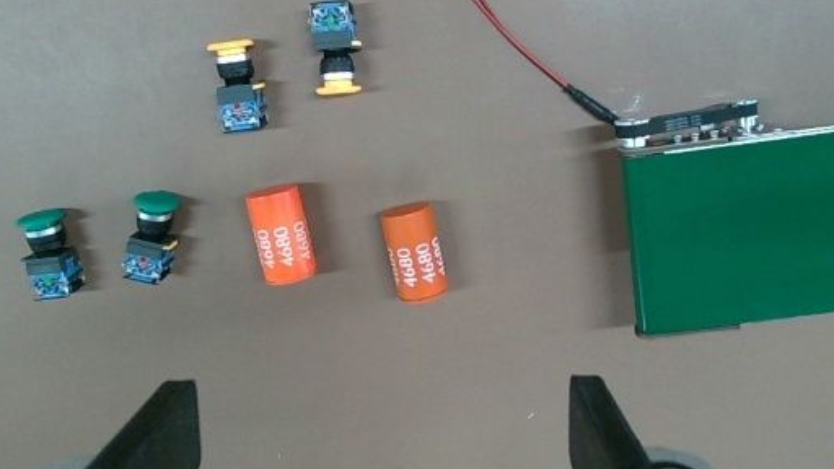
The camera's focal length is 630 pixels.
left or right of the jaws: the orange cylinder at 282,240 That's left.
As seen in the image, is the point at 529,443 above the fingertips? No.
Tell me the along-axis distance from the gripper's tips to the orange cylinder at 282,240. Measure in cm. That'd be 37.1cm.
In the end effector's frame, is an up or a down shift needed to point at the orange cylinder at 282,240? It's down.
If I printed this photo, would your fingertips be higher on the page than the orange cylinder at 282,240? No.
